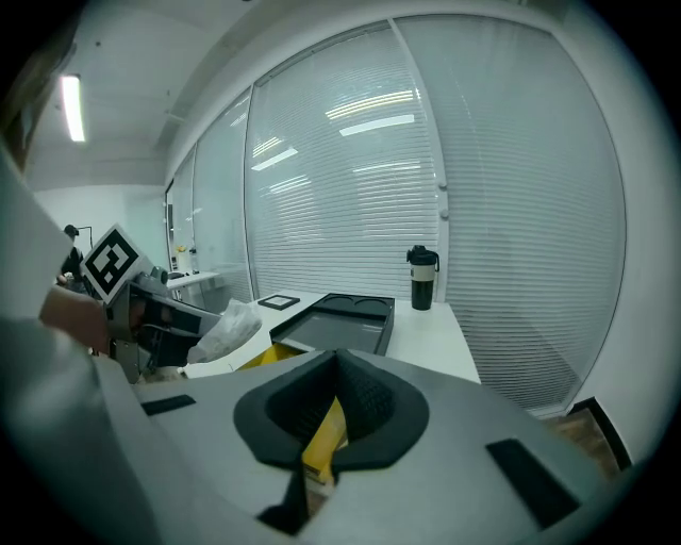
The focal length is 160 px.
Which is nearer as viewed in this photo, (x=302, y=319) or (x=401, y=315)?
(x=302, y=319)

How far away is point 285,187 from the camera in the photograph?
74.0cm

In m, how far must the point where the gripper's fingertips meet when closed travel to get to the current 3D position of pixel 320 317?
0.271

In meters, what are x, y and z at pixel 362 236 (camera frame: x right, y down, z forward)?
(0.085, -0.130, 0.625)

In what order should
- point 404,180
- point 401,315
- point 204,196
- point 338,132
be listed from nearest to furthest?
point 401,315
point 404,180
point 338,132
point 204,196

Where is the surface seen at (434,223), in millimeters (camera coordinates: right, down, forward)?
(328, -164, 505)

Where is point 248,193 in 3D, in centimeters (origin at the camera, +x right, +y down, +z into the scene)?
(-57.4, -47.7, 86.6)

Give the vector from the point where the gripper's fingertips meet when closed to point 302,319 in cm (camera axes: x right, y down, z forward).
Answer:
(-8.1, 6.4, 25.3)

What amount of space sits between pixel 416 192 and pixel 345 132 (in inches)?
15.84

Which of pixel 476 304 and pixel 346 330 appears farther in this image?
pixel 476 304

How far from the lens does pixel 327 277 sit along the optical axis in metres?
0.727

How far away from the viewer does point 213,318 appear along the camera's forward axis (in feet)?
0.485

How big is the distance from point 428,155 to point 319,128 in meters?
0.504

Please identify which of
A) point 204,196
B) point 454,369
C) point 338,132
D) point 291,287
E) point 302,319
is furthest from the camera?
point 204,196

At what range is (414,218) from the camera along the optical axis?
531 mm

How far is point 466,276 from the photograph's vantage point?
487 mm

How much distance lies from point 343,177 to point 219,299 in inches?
57.97

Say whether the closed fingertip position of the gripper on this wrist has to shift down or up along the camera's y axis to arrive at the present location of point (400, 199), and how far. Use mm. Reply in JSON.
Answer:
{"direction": "up", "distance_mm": 309}

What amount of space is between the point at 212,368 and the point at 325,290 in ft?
1.784

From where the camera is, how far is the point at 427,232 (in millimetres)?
522

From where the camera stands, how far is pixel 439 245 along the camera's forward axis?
500mm

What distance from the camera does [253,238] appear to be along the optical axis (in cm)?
90.8

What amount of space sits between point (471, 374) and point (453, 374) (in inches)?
1.37

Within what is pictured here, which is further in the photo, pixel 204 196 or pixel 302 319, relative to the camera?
pixel 204 196

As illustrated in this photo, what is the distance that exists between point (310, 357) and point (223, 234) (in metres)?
1.337

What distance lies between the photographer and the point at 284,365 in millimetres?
81

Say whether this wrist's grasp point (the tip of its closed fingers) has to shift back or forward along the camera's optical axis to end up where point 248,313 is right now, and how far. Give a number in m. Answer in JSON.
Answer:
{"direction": "forward", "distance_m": 0.056}
